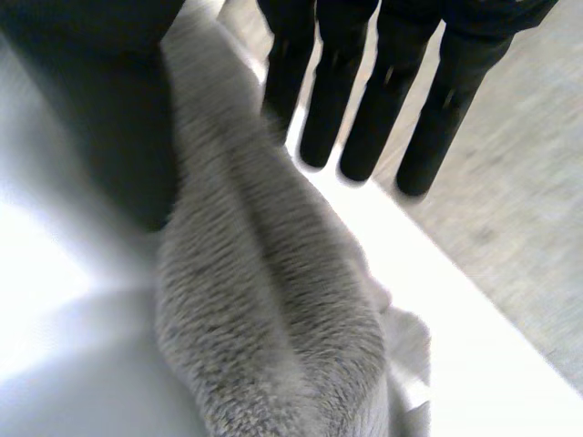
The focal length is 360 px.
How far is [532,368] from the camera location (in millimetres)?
468

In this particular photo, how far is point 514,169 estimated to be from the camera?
0.554 m

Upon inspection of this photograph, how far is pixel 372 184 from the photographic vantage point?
25.55 inches

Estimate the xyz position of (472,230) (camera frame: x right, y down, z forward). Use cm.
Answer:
(30.4, 2.5, 59.0)

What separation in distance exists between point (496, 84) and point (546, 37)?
0.085 m

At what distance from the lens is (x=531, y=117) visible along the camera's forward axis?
0.539 meters

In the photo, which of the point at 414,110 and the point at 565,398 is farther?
the point at 414,110

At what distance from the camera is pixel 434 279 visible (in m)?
0.475

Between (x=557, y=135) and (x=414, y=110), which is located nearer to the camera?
(x=557, y=135)

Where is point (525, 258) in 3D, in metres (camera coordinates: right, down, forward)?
(0.366, 0.066, 0.550)

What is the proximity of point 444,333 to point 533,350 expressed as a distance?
11.14 inches

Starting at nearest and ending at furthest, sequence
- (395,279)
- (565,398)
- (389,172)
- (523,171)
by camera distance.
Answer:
(395,279) < (565,398) < (523,171) < (389,172)

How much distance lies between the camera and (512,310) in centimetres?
56.1

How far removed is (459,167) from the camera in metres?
0.598

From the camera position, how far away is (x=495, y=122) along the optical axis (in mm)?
566

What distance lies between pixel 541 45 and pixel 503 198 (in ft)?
0.766

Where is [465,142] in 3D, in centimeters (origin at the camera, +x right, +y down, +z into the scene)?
(29.4, -12.1, 59.1)

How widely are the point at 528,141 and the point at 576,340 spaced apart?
30.0 centimetres

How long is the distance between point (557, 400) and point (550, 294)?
0.156 metres

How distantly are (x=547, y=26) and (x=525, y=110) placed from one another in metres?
0.121

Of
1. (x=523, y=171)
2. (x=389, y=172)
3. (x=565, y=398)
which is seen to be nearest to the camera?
(x=565, y=398)

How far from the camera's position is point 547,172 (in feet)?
1.738
